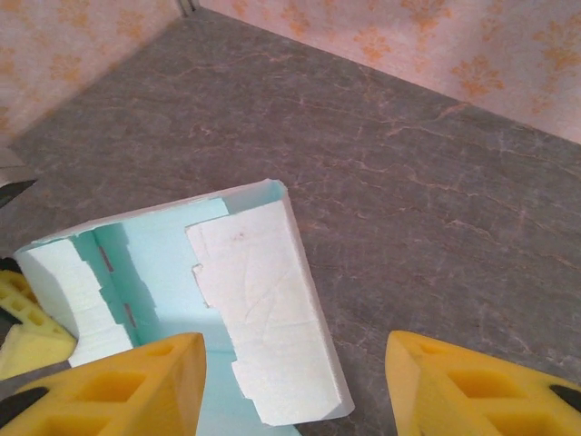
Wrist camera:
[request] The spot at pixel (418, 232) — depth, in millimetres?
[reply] ~353mm
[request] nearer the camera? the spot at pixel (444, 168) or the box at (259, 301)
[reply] the box at (259, 301)
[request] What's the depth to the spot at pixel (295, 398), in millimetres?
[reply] ~150mm
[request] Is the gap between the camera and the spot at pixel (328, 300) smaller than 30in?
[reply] yes
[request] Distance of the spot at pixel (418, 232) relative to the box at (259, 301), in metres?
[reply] ~0.255m
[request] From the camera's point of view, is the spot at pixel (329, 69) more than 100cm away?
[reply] no
